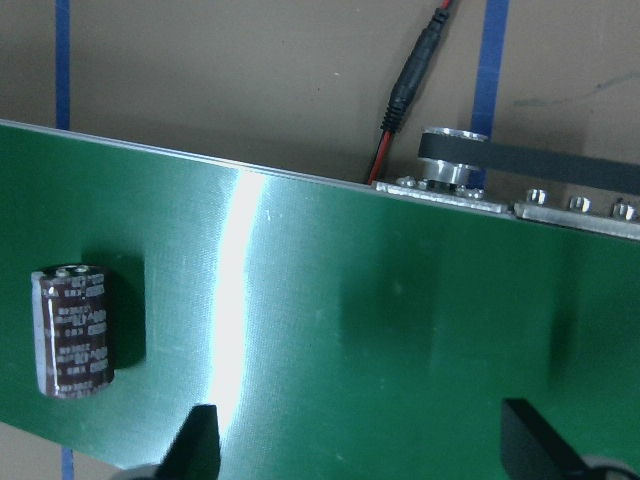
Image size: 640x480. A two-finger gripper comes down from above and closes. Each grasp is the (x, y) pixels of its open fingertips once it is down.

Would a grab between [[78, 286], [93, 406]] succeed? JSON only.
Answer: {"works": false, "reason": "finger_hits_object"}

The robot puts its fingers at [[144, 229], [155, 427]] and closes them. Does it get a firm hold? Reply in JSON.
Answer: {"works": false, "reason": "misses"}

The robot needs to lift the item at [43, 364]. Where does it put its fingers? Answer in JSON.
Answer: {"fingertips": [[19, 319], [156, 327]]}

